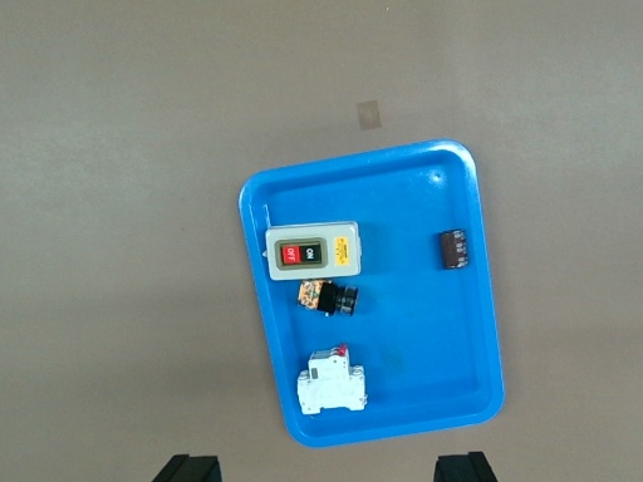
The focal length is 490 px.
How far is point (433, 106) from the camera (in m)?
0.542
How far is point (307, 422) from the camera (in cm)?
59.3
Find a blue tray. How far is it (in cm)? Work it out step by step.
Position in the image: (421, 332)
Endpoints: (352, 156), (398, 435)
Span in the image = √((398 - 352)² + (435 - 156)²) = 283 px
Real span ≈ 32.9 cm
Distance = focal length × real span / span in the image = 490 × 32.9 / 283 = 57.0 cm
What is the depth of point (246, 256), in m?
0.580
